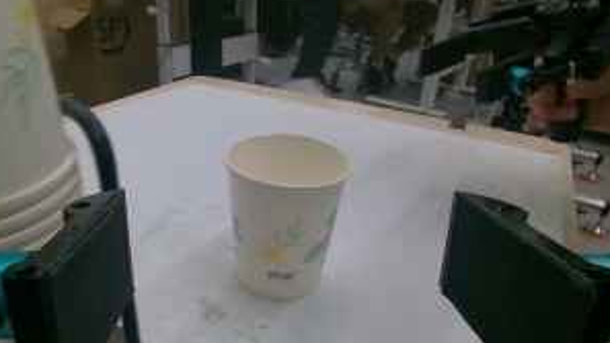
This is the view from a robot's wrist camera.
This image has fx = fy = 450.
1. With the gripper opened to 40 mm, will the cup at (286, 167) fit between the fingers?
No.
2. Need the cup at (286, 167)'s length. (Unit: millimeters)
99
